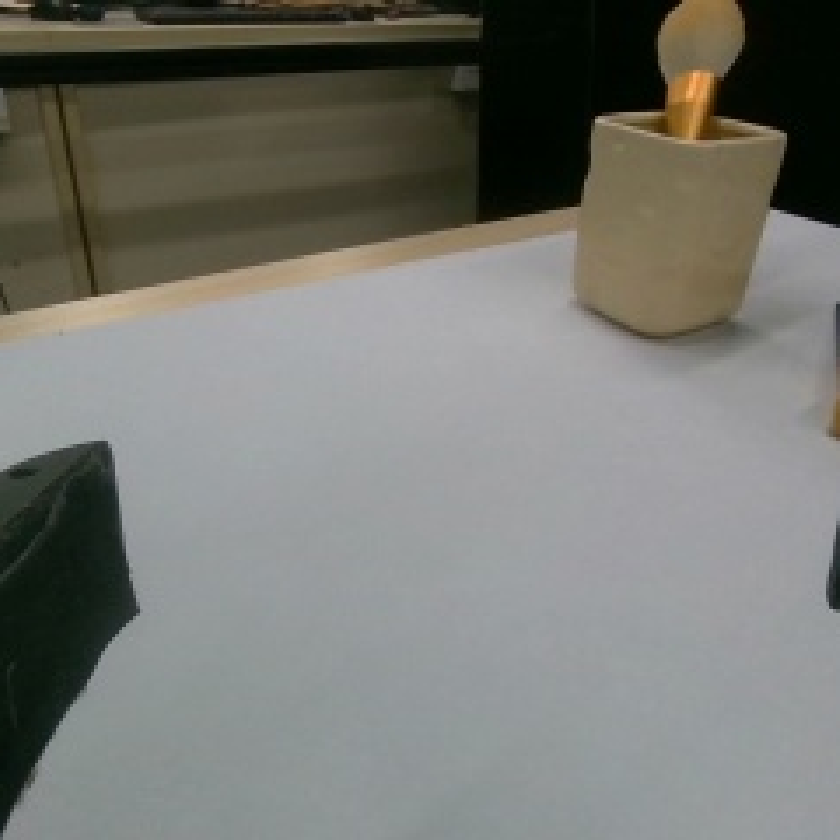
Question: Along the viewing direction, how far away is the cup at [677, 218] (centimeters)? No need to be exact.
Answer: 39cm.

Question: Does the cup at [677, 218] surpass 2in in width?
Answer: Yes.

